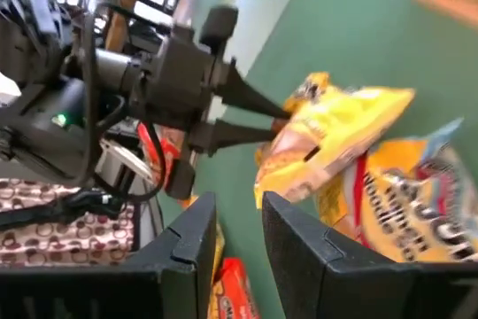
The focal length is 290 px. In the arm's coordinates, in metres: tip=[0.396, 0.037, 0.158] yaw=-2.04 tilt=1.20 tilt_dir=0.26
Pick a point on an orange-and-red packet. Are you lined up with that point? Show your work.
Orange-and-red packet: at (414, 212)
Going straight down, the gripper lands at: (402, 232)
Error right in the image ~ 0.008 m
Error up in the image ~ 0.010 m
Image right, in the arm's axes = (cos(yaw), sin(yaw)) = (cos(-2.04), sin(-2.04)) = (-0.452, -0.892)
Image up, in the arm's axes = (-sin(yaw), cos(yaw)) = (0.892, -0.452)
Move = error right * image right + error up * image up = 0.008 * (-0.452, -0.892) + 0.010 * (0.892, -0.452) = (0.005, -0.012) m
New position = tip + move = (0.396, 0.037) + (0.005, -0.012) = (0.401, 0.025) m
Distance to move = sqrt(0.005**2 + (-0.012)**2) = 0.013 m
Lined up (within 0.02 m)? 0.013 < 0.02, so yes
